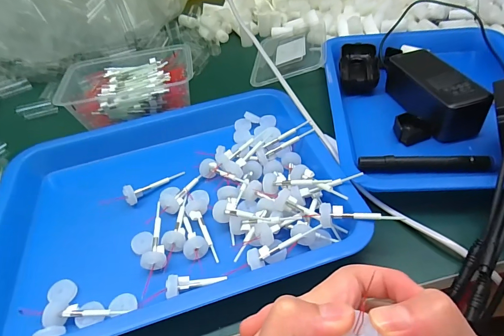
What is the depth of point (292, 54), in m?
0.536
